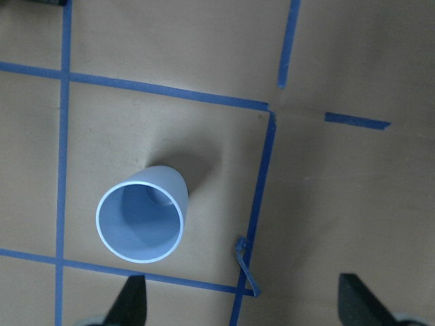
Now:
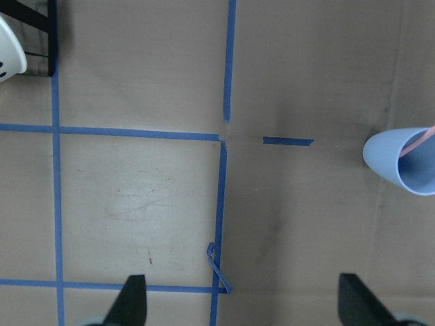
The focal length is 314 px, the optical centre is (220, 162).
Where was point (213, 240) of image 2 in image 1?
[244, 233]
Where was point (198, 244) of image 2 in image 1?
[226, 236]
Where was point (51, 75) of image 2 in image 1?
[64, 4]
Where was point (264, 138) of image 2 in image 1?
[326, 114]
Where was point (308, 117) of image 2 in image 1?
[390, 92]
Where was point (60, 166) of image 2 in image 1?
[68, 122]
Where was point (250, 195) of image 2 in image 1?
[298, 185]
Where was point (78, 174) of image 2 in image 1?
[89, 134]
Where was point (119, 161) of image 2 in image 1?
[141, 124]
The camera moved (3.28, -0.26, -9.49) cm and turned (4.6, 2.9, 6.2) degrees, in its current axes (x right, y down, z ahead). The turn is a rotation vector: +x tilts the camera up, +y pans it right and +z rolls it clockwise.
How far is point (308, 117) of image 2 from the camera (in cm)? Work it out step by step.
Match in image 1: (390, 92)
Lens distortion: small
With the camera's turn undone = (390, 92) rotated by (-4.6, -2.9, -6.2) degrees = (361, 103)
Shift in x = 361 − 308 = 53 px
Pixels from centre = 361 − 220 = 141 px
Depth = (focal length × move right − pixels from centre × move ahead) ÷ shift = (314 × 3.28 − 141 × (-9.49)) ÷ 53 = (1029.92 − (-1338.09)) ÷ 53 = 2368.01 ÷ 53 = 44.7 cm
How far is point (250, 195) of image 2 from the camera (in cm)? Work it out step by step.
Match in image 1: (298, 185)
Lens distortion: small
With the camera's turn undone = (298, 185) rotated by (-4.6, -2.9, -6.2) degrees = (285, 202)
Shift in x = 285 − 250 = 35 px
Pixels from centre = 285 − 220 = 65 px
Depth = (focal length × move right − pixels from centre × move ahead) ÷ shift = (314 × 3.28 − 65 × (-9.49)) ÷ 35 = (1029.92 − (-616.85)) ÷ 35 = 1646.77 ÷ 35 = 47.1 cm
